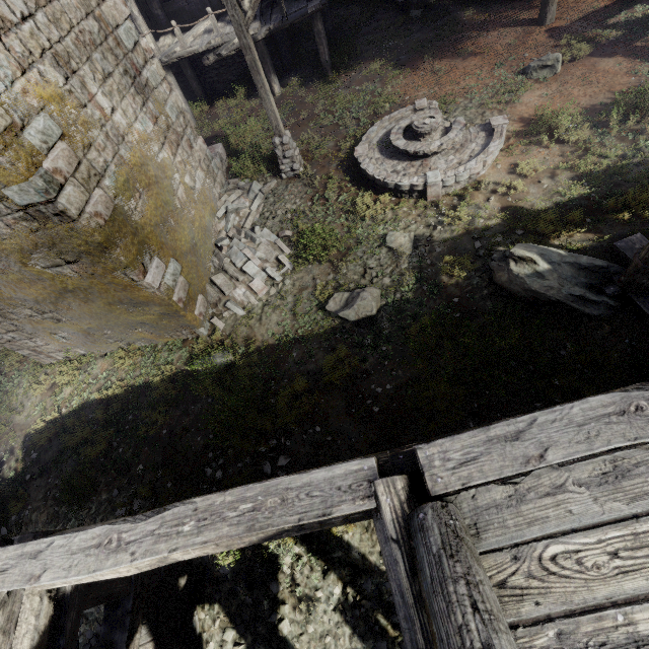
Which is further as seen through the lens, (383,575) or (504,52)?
(504,52)

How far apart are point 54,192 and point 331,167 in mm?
7998

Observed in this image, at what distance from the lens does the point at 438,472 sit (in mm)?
2619

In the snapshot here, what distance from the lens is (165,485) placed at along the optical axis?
7035 millimetres

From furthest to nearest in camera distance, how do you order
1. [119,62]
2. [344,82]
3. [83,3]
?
[344,82] > [119,62] > [83,3]

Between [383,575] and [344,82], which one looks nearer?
[383,575]

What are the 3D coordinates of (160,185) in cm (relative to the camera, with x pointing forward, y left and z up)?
(803, 405, 345)

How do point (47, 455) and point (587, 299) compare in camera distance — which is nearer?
point (587, 299)

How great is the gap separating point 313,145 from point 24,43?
8.19m

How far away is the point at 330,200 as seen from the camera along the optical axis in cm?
1009

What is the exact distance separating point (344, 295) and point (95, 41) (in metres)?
7.44

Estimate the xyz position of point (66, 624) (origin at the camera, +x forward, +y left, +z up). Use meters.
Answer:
(3.85, 3.06, -3.56)

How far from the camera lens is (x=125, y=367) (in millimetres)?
9102

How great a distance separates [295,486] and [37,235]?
6.65m

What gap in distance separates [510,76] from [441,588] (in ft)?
45.8

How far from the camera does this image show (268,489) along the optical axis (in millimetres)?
2904

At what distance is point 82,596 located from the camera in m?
4.12

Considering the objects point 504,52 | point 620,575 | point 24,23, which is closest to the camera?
point 620,575

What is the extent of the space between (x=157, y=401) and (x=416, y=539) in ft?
25.9

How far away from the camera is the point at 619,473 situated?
2.39m

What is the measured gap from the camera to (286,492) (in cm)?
285

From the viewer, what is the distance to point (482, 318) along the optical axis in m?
6.83

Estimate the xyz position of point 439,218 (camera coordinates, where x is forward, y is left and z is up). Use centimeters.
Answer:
(841, -298, 275)
